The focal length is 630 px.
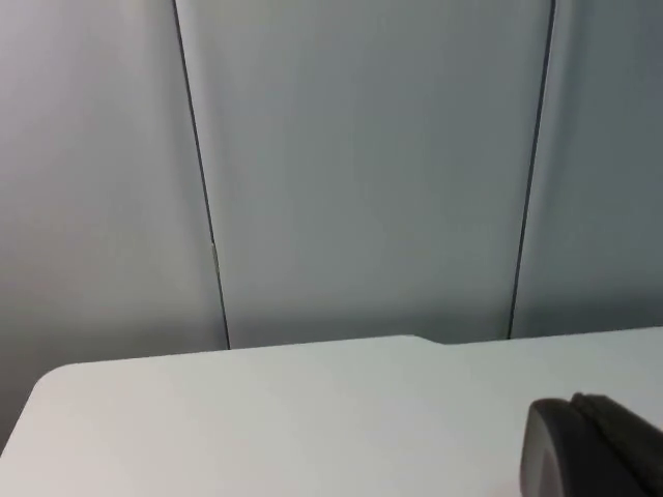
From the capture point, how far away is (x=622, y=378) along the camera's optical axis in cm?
75.1

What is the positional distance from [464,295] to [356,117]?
29.5cm

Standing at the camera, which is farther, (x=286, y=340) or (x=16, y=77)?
(x=286, y=340)

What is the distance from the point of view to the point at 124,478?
2.067ft

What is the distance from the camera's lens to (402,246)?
820 mm

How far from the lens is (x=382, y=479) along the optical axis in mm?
613

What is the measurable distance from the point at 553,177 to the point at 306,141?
30.8 centimetres

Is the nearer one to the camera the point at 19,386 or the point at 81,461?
the point at 81,461

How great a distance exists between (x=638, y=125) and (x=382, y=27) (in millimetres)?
330

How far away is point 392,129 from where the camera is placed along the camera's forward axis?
2.422 feet

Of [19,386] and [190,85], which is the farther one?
[19,386]

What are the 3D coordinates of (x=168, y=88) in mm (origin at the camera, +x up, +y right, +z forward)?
(185, -180, 689)

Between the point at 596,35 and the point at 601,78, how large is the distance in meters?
0.049

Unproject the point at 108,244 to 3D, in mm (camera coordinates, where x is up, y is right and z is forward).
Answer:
(19, -279, 783)

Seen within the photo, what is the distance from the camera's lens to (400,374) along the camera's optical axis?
0.761 metres

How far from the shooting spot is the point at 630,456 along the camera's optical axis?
9.8cm

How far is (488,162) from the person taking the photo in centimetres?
77.0

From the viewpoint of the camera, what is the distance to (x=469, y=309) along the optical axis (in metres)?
0.876

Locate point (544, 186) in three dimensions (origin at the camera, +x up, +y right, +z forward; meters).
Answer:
(0.091, 0.259, 0.791)

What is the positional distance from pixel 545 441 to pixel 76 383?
0.747 m

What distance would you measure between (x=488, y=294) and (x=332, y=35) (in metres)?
0.402
